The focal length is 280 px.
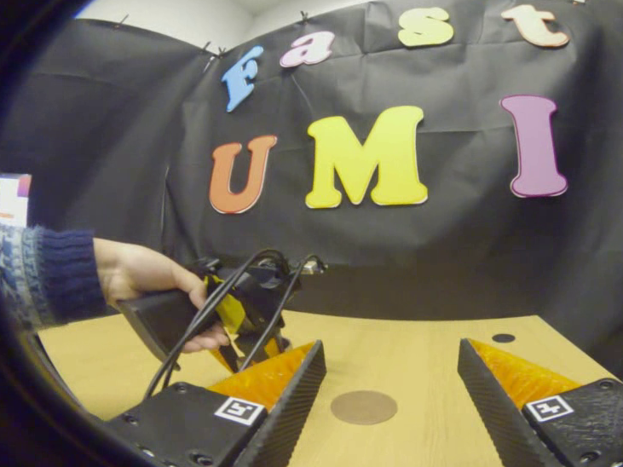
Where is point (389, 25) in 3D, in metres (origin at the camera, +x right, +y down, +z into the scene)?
(0.210, -0.878, 0.706)

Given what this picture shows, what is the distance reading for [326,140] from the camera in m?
0.81

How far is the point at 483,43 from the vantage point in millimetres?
534

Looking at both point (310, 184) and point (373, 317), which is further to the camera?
point (310, 184)

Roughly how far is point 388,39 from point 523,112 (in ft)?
1.92

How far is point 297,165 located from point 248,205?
0.24m

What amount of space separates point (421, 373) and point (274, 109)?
40.67 inches

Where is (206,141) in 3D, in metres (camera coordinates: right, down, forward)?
(-0.508, -0.450, 1.130)

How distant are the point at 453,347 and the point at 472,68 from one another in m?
0.87

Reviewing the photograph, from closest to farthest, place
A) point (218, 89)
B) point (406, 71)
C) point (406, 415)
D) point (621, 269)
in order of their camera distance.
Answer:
point (406, 415) < point (621, 269) < point (406, 71) < point (218, 89)

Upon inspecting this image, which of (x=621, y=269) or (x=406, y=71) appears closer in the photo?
(x=621, y=269)

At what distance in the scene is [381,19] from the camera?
720mm

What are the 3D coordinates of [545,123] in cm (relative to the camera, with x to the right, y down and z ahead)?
(54.1, -31.2, 42.9)

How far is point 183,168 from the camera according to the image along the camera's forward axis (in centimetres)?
117.4

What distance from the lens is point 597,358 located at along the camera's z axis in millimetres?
365

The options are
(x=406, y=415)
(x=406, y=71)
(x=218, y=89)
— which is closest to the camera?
(x=406, y=415)

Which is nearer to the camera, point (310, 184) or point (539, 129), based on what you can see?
point (539, 129)

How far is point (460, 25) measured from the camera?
56.8cm

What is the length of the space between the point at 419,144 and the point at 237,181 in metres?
0.67

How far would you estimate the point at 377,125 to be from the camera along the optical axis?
72.0 centimetres

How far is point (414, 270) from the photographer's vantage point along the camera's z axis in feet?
2.18

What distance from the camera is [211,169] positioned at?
1.09 metres

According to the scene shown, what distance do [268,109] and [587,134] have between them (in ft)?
3.52
